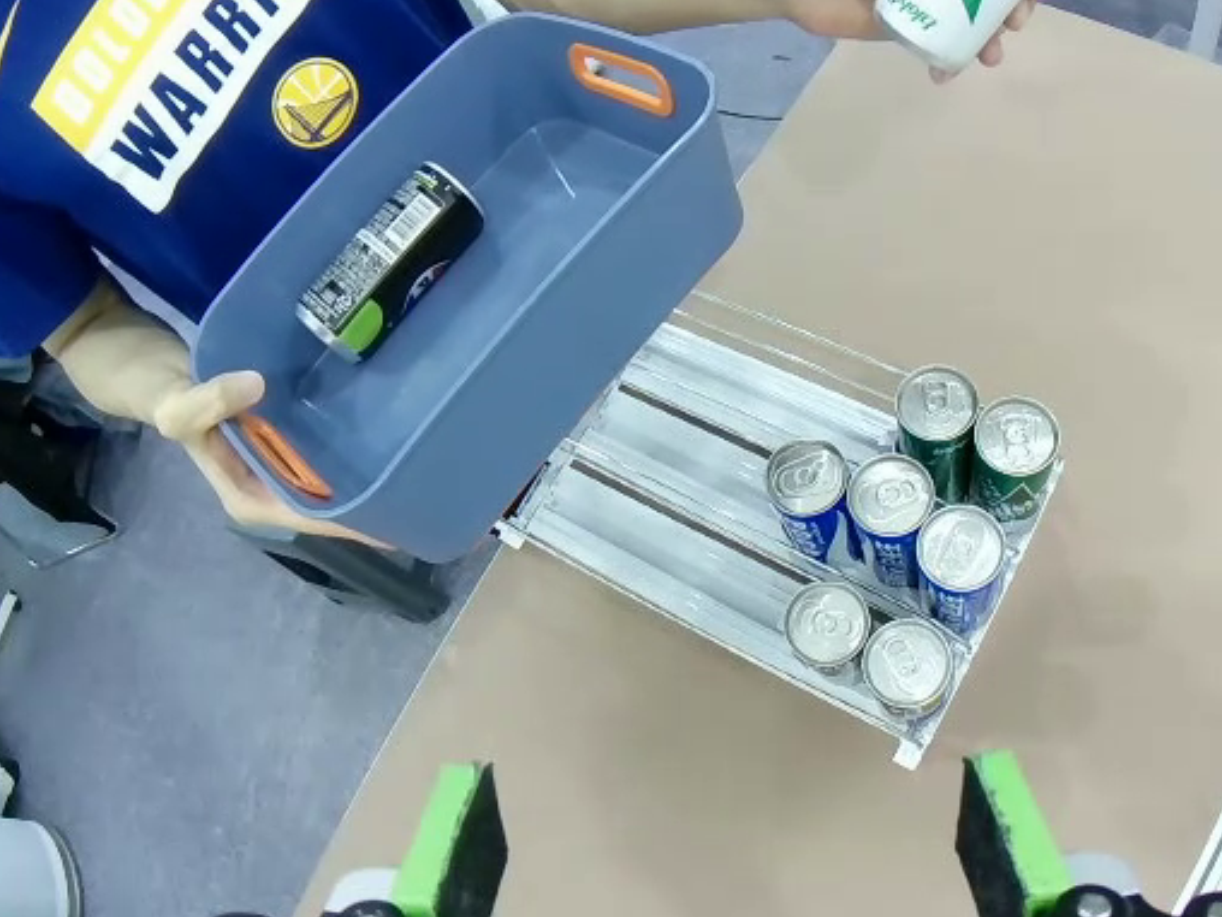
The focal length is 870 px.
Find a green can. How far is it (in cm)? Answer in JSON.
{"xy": [934, 400], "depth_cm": 51.6}
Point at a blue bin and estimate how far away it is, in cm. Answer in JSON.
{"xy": [597, 172], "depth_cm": 48.7}
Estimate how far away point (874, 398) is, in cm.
67.8
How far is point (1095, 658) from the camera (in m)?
0.579
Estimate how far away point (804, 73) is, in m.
2.035
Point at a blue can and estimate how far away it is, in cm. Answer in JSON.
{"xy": [961, 545], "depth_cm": 48.2}
